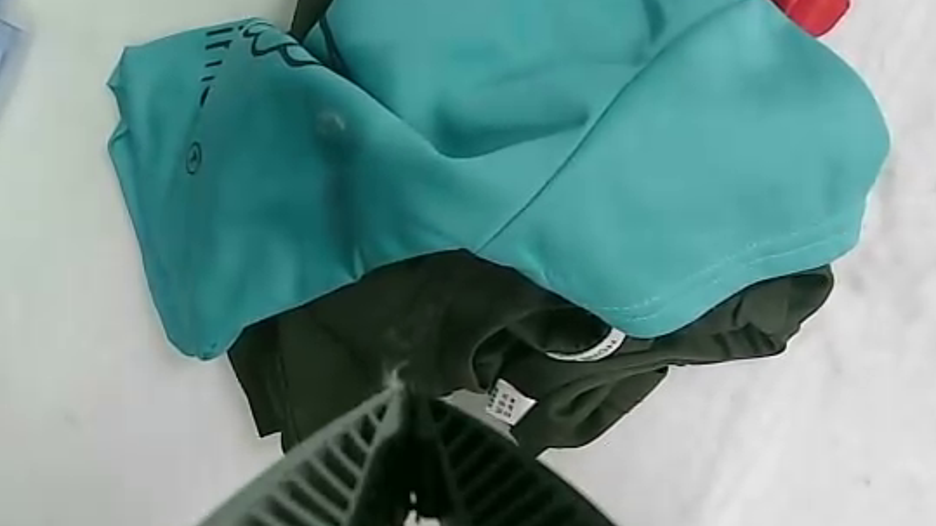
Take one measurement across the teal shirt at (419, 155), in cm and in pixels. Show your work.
Actual span ≈ 26.2 cm
Endpoints: (140, 237), (815, 40)
Span in pixels = √((815 − 140)² + (237 − 40)²) = 703 px
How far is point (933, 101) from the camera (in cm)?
26.6
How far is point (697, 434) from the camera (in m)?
0.28
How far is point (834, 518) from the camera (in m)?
0.26
